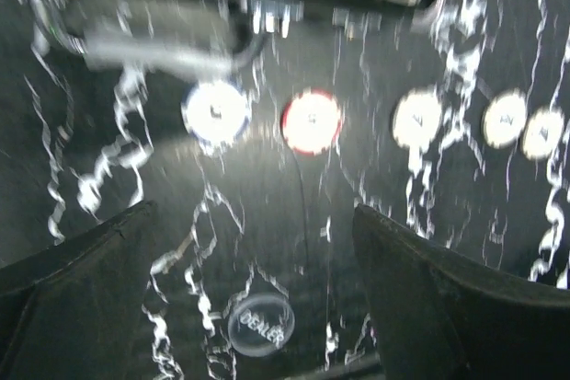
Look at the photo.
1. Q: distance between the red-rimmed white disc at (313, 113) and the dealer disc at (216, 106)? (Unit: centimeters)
about 6.2 centimeters
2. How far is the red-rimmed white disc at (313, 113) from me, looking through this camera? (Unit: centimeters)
about 25.2 centimeters
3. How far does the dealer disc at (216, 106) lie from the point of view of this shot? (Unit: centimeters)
about 23.3 centimeters
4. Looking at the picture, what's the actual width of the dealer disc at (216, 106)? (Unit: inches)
about 1.5 inches
